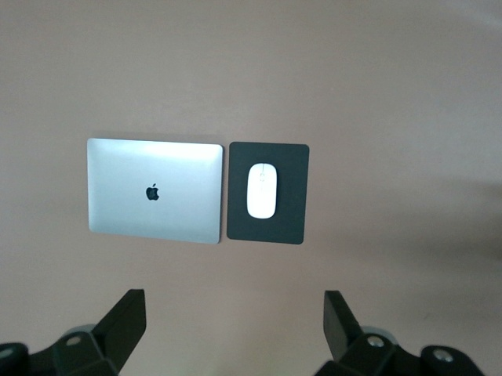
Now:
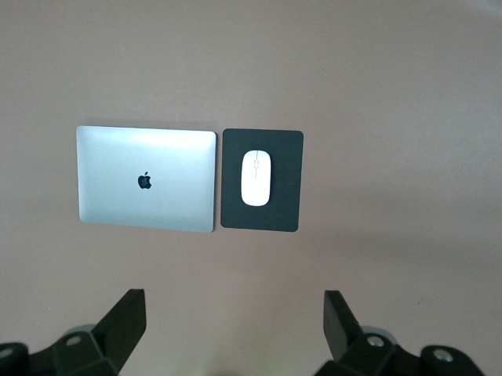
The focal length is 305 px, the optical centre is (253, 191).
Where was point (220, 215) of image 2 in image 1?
[226, 227]
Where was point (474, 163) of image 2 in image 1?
[482, 178]
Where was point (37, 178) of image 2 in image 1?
[49, 188]
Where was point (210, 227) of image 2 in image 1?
[216, 239]
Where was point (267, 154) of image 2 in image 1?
[273, 167]
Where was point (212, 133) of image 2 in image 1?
[219, 146]
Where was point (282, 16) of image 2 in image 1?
[289, 32]
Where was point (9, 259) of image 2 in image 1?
[21, 267]
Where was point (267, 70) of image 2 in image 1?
[274, 84]
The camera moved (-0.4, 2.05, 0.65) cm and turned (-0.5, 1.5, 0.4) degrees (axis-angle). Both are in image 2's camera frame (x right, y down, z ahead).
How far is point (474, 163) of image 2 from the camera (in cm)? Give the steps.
In image 1: (482, 178)
Lens distortion: small
Without the rotation = (482, 178) rotated by (0.5, -1.5, -0.4) degrees = (470, 174)
Disparity in y = 174 - 163 = 11 px
Pixels from centre = 174 - 191 = -17 px
Depth = (focal length * move down - pixels from centre * move ahead) / disparity = (305 * 2.05 - (-17) * 0.65) / 11 = (625.25 - (-11.05)) / 11 = 636.3 / 11 = 57.8 cm
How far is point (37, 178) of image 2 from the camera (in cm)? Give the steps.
In image 1: (49, 188)
Lens distortion: small
Without the rotation = (49, 188) rotated by (0.5, -1.5, -0.4) degrees = (37, 187)
Disparity in y = 187 - 178 = 9 px, too small to triangulate
Depth by eye ~ 67.3 cm
